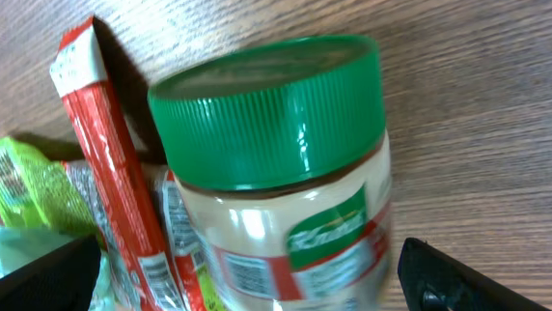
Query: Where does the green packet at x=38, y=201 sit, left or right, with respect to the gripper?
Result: Left.
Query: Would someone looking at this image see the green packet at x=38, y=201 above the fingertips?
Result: Yes.
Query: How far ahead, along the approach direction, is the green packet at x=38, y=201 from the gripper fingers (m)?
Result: 0.091 meters.
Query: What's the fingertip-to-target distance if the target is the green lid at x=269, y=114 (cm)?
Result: 4.8 centimeters.
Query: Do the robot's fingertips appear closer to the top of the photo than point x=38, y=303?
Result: Yes.
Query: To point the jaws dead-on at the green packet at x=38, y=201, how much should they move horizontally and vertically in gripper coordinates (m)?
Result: 0.135 meters left, then 0.049 meters down.
